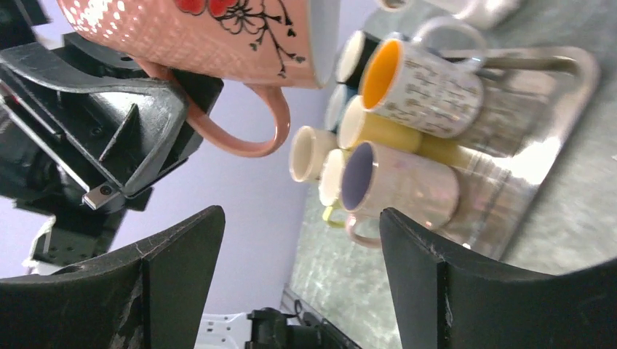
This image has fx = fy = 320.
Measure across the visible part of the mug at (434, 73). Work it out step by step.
Real span ~ 13.4 cm
Opposite edges: (375, 52), (483, 91)
Span in the image = sqrt((483 - 375)**2 + (91 - 52)**2) = 115 px
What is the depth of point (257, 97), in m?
0.90
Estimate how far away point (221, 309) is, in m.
0.81
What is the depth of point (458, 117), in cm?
36.4
